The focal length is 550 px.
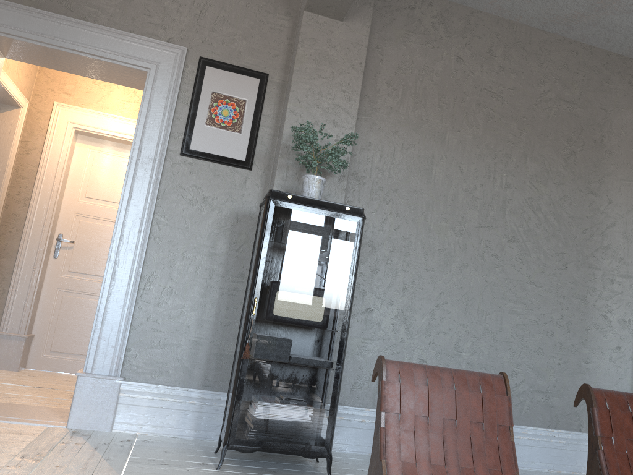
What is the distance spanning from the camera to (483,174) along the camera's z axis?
4.03 meters

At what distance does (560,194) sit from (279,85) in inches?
89.1

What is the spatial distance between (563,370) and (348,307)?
1.98 metres

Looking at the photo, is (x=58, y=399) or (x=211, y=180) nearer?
(x=211, y=180)

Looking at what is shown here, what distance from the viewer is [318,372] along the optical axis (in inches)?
115

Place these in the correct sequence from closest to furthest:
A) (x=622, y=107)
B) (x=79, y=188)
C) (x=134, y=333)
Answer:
(x=134, y=333)
(x=622, y=107)
(x=79, y=188)

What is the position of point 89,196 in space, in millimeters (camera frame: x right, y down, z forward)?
(-2358, -387, 5148)

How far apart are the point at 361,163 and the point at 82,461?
240 cm

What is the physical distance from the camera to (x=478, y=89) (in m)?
4.10

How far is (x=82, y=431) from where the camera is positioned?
10.1 ft

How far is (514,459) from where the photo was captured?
1.88 m

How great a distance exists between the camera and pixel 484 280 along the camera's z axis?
394cm

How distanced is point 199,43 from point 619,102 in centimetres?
330

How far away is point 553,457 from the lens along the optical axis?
3910 mm

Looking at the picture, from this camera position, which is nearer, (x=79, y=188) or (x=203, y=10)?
(x=203, y=10)

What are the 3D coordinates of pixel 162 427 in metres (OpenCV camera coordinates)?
(-1.06, 1.12, 3.25)

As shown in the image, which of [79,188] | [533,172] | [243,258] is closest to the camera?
[243,258]

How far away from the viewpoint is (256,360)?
285cm

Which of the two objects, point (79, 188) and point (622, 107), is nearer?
point (622, 107)

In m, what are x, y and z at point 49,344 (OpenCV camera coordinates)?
(-2.61, 0.97, 4.93)

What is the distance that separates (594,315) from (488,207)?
118 centimetres

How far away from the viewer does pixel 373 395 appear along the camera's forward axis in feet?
11.9

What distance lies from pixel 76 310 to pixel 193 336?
223cm
